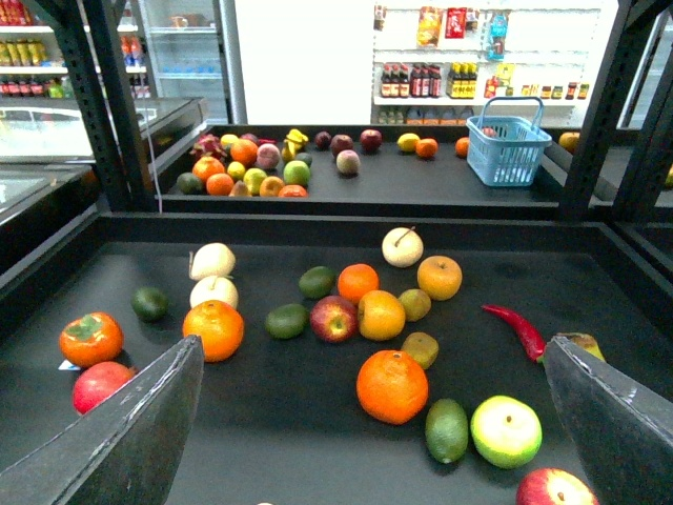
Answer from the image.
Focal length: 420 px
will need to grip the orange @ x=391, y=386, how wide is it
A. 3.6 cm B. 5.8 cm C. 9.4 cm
C
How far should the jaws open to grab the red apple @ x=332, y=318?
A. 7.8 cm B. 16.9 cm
A
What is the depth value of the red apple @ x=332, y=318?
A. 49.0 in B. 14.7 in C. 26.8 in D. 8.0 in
C
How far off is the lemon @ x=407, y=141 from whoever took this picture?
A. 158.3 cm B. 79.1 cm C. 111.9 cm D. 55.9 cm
A
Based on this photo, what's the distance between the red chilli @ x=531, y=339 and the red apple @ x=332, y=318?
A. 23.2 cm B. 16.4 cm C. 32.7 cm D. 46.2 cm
C
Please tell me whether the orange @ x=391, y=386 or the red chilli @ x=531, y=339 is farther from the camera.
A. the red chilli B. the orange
A
